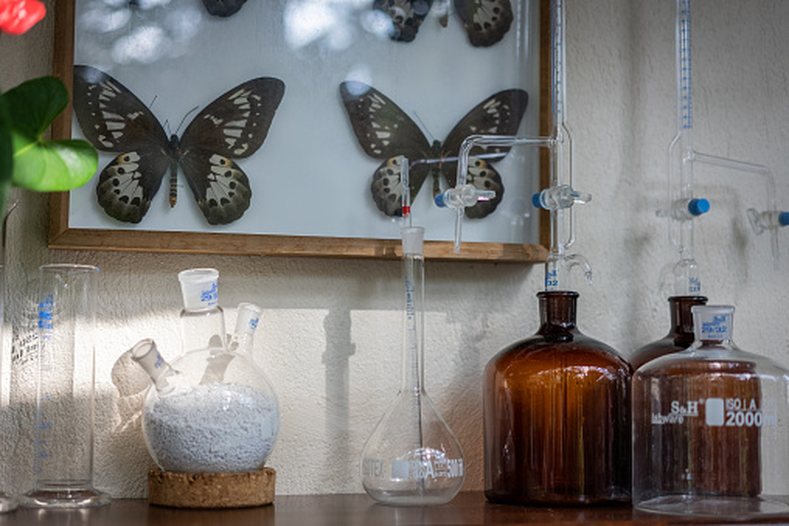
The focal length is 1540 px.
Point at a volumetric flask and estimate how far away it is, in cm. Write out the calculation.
Location: (412, 416)
Edge pixels: (412, 227), (412, 503)
Size in the image = 503 - 227 = 276 px
Actual size ≈ 26.2 cm
Depth = focal length · actual size / size in the image = 1540 · 26.2 / 276 = 146.2 cm
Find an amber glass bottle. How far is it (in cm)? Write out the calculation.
Location: (558, 416)
Edge pixels: (556, 503), (558, 292)
Size in the image = √((558 - 556)² + (503 - 292)²) = 211 px
Actual size ≈ 20.2 cm
Depth = focal length · actual size / size in the image = 1540 · 20.2 / 211 = 147.4 cm
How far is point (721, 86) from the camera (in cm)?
173.2
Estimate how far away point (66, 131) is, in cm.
150.1
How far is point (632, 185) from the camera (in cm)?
168.6
